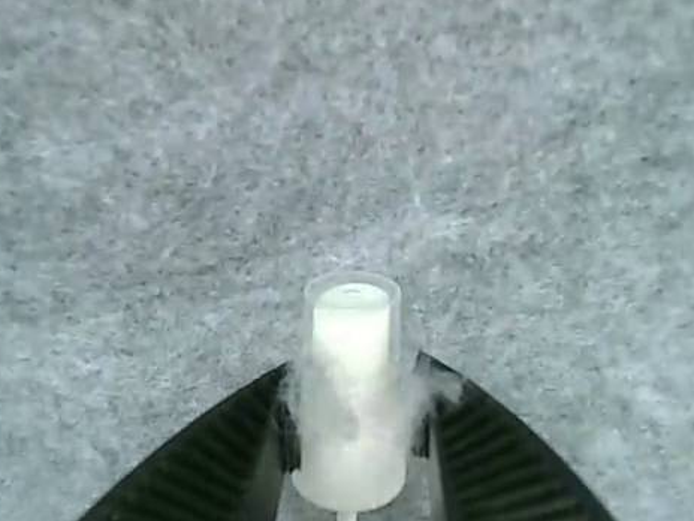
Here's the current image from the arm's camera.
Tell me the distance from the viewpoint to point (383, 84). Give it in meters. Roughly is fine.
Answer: I'd estimate 0.12 m.
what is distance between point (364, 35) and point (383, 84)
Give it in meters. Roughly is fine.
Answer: Straight line: 0.01 m.
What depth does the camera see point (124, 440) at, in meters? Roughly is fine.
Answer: The depth is 0.15 m.
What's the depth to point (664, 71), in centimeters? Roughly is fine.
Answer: It's roughly 12 cm from the lens.
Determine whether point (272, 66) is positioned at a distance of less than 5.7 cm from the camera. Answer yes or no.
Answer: no
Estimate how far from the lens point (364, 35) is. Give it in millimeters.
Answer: 114 mm, roughly.
